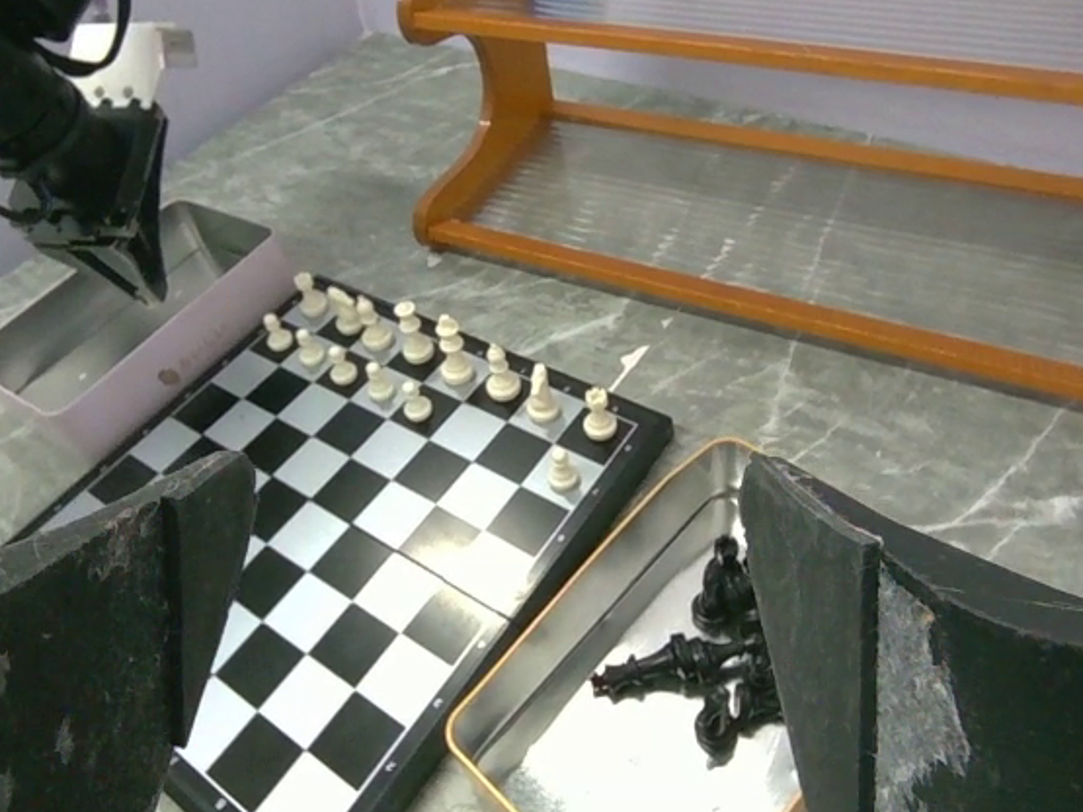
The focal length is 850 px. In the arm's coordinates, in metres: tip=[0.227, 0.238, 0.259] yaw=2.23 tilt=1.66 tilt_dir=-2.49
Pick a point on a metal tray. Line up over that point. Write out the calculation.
Metal tray: pixel (588, 766)
Going straight down, the gripper lands: below the image
Error right in the image ≈ -0.006 m
Error up in the image ≈ 0.043 m
Image right, in the arm's axes = (cos(yaw), sin(yaw)) = (cos(2.23), sin(2.23)) = (-0.612, 0.790)
Image up, in the arm's axes = (-sin(yaw), cos(yaw)) = (-0.790, -0.612)
Move = error right × image right + error up × image up = -0.006 × (-0.612, 0.790) + 0.043 × (-0.790, -0.612) = (-0.030, -0.031) m
Target = tip + move = (0.227, 0.238) + (-0.030, -0.031) = (0.197, 0.207) m
Length of the move = √((-0.030)² + (-0.031)²) = 0.043 m
Lined up before moving (within 0.02 m)? 0.043 ≥ 0.02, so no
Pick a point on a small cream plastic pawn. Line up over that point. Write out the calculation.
Small cream plastic pawn: pixel (416, 405)
Going straight down, the gripper lands: below the image
Error right in the image ≈ -0.093 m
Error up in the image ≈ 0.239 m
Image right, in the arm's axes = (cos(yaw), sin(yaw)) = (cos(2.23), sin(2.23)) = (-0.612, 0.790)
Image up, in the arm's axes = (-sin(yaw), cos(yaw)) = (-0.790, -0.612)
Move = error right × image right + error up × image up = -0.093 × (-0.612, 0.790) + 0.239 × (-0.790, -0.612) = (-0.132, -0.220) m
Target = tip + move = (0.227, 0.238) + (-0.132, -0.220) = (0.095, 0.018) m
Length of the move = √((-0.132)² + (-0.220)²) = 0.257 m
Lined up before moving (within 0.02 m)? 0.257 ≥ 0.02, so no
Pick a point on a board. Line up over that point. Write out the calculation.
Board: pixel (416, 547)
Going straight down, the gripper lands: below the image
Error right in the image ≈ -0.086 m
Error up in the image ≈ 0.147 m
Image right, in the arm's axes = (cos(yaw), sin(yaw)) = (cos(2.23), sin(2.23)) = (-0.612, 0.790)
Image up, in the arm's axes = (-sin(yaw), cos(yaw)) = (-0.790, -0.612)
Move = error right × image right + error up × image up = -0.086 × (-0.612, 0.790) + 0.147 × (-0.790, -0.612) = (-0.063, -0.158) m
Target = tip + move = (0.227, 0.238) + (-0.063, -0.158) = (0.164, 0.080) m
Length of the move = √((-0.063)² + (-0.158)²) = 0.170 m
Lined up before moving (within 0.02 m)? 0.170 ≥ 0.02, so no
